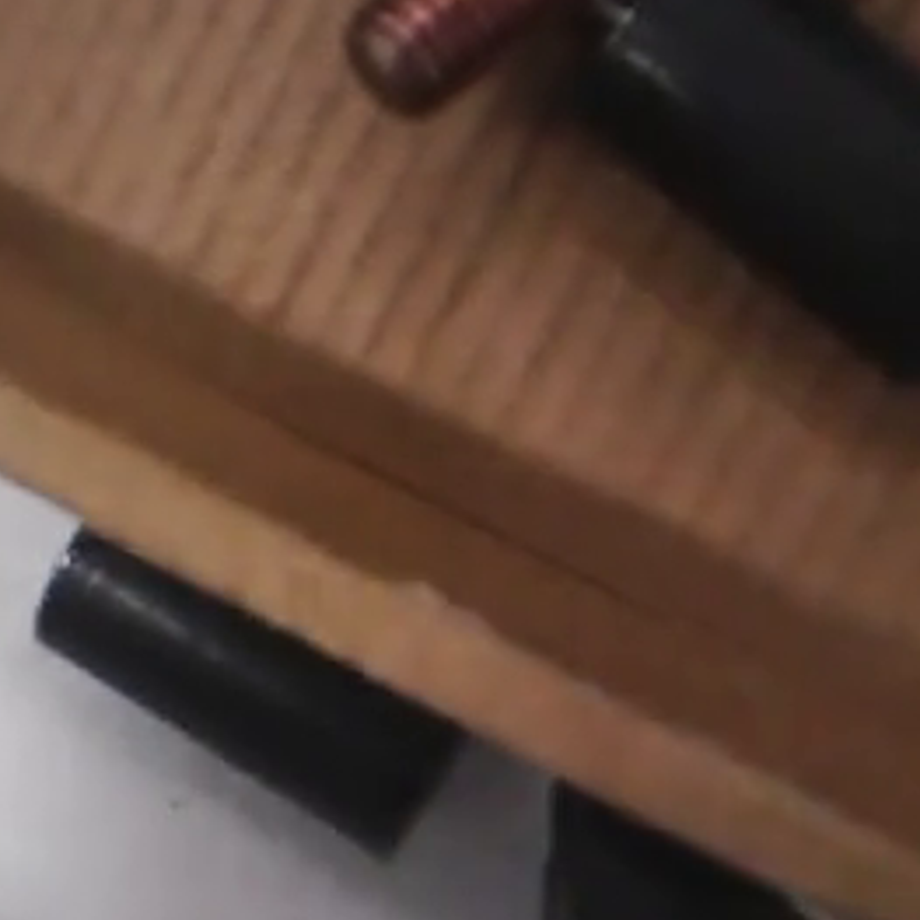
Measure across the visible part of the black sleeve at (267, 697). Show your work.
Actual span ≈ 3.4 cm
Opposite edges: (56, 564), (429, 799)
Apparent span = √((429 - 56)² + (799 - 564)²) = 441 px
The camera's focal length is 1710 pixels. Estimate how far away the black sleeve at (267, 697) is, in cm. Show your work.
Depth = focal length · actual span / apparent span = 1710 · 3.4 / 441 = 13.2 cm
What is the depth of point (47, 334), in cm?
12.8
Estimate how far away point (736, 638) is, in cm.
13.8
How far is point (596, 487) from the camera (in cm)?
14.0
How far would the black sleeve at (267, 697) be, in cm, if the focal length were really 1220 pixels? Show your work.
Depth = focal length · actual span / apparent span = 1220 · 3.4 / 441 = 9.4 cm
